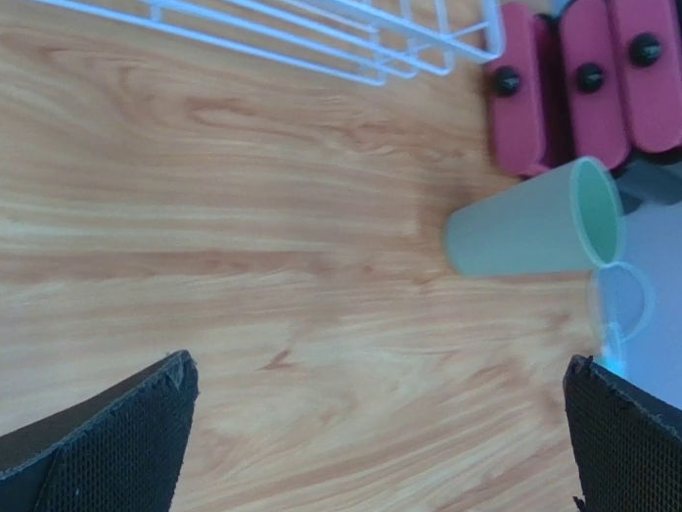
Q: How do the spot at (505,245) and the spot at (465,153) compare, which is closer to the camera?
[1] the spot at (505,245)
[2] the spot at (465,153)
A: [1] the spot at (505,245)
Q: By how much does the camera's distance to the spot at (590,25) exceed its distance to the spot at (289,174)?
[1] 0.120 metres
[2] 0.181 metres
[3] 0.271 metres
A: [2] 0.181 metres
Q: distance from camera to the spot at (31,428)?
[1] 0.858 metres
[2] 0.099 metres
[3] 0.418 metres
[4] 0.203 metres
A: [2] 0.099 metres
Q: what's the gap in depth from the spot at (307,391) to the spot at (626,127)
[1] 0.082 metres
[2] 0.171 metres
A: [2] 0.171 metres
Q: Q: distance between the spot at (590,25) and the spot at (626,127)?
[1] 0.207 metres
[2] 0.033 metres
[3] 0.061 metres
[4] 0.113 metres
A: [4] 0.113 metres
